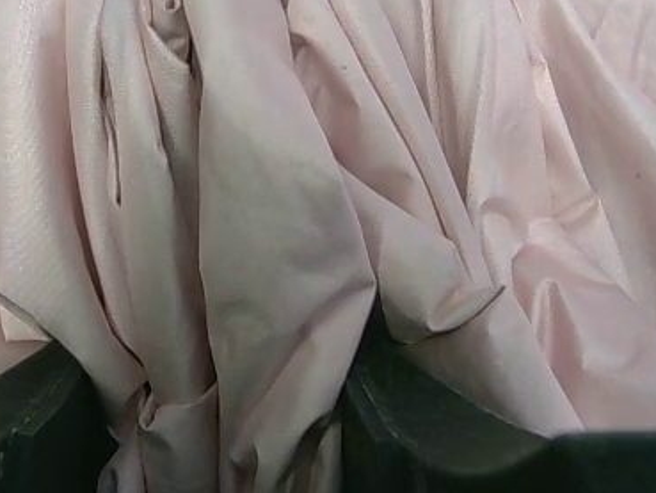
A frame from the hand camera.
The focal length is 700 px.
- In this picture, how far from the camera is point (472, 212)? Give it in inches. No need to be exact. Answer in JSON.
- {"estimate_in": 4}
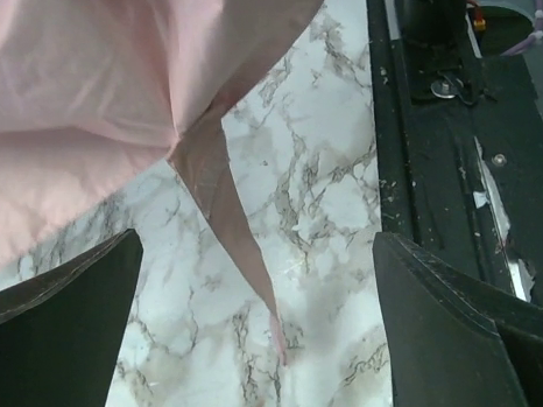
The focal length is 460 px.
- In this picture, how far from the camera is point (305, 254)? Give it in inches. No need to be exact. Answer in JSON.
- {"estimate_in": 15}
